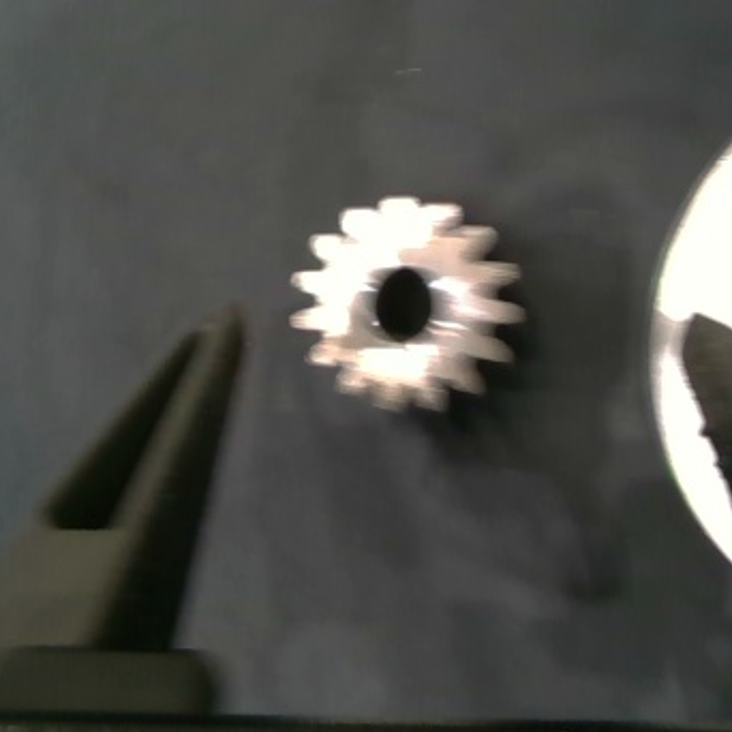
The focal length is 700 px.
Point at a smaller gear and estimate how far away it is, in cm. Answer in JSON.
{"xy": [427, 349], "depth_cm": 14.5}
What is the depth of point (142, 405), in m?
0.096
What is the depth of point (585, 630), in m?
0.168
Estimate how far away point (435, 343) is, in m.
0.145
